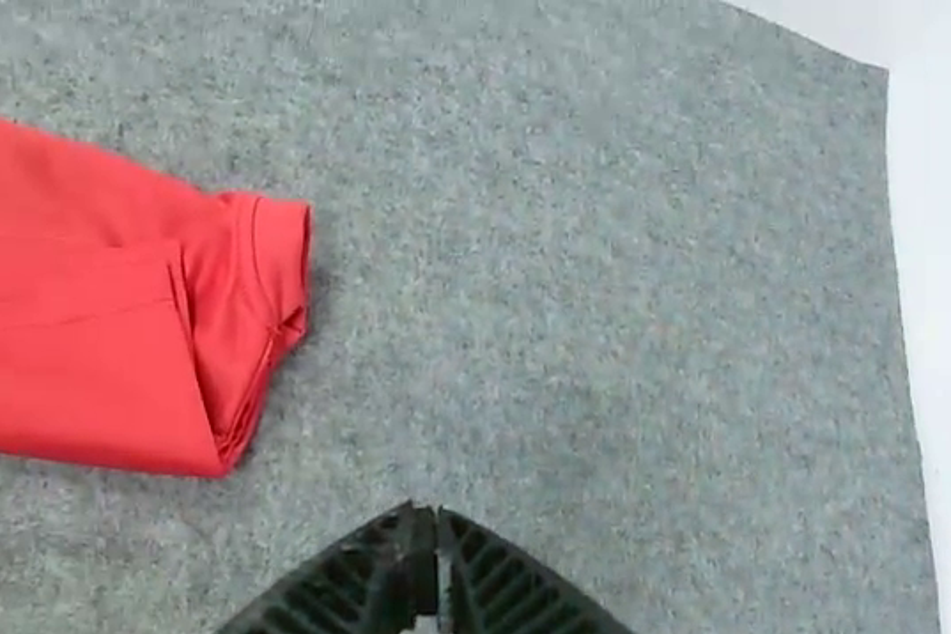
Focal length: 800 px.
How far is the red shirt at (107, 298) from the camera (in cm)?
32.4
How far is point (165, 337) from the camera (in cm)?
31.1
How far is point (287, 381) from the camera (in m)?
0.351
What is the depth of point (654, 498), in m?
0.426
